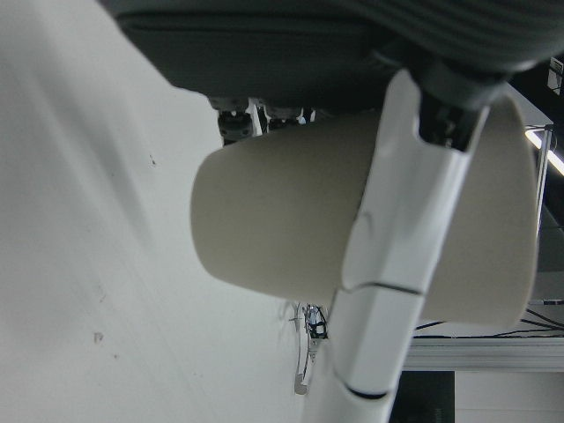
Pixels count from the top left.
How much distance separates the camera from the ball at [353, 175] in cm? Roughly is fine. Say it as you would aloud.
Not in this picture.
Give the pixel coordinates of the beige cup.
[282, 229]
How far does the spot at pixel [186, 300] lie from the point of view of this shot in cm? Roughly is fine. Say it as you would aloud.
Thirty-six centimetres.
what depth is the spot at pixel [340, 181] at
In cm, please. Roughly is fine. Say it as you would aloud.
Eleven centimetres.
